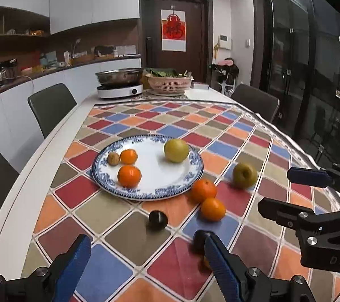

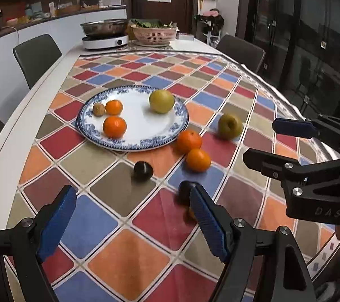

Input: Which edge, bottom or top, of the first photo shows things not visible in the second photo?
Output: top
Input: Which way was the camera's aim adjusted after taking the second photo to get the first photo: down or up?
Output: up
